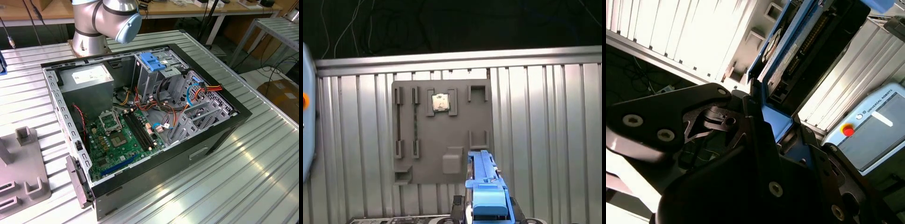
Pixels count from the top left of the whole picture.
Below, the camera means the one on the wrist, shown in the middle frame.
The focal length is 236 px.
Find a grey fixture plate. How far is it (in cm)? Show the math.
Position in the image: (460, 130)
Edge pixels: (439, 80), (443, 183)
Size in pixels = √((443 − 439)² + (183 − 80)²) = 103 px
Actual size ≈ 21.8 cm
Depth = focal length × actual size / size in pixels = 236 × 21.8 / 103 = 49.9 cm
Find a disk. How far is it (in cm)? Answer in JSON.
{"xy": [482, 168], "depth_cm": 18.1}
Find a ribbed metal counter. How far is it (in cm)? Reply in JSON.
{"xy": [566, 148], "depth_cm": 50.4}
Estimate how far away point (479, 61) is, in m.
0.502
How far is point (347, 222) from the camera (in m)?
0.477
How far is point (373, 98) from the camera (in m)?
0.500
